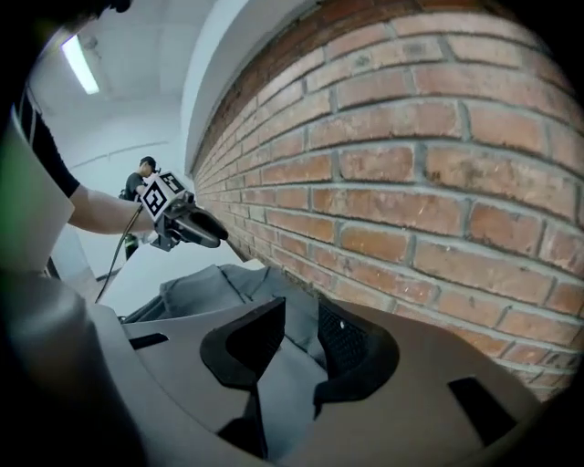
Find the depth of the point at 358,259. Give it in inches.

Approximately 8.8 inches.

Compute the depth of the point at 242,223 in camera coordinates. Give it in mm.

575 millimetres from the camera.

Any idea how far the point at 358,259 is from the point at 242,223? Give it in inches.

It comes to 19.8 inches.

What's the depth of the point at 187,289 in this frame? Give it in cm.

About 29.0 centimetres from the camera.

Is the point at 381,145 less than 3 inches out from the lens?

nope

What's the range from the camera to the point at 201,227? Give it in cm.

That's 25.1 centimetres.

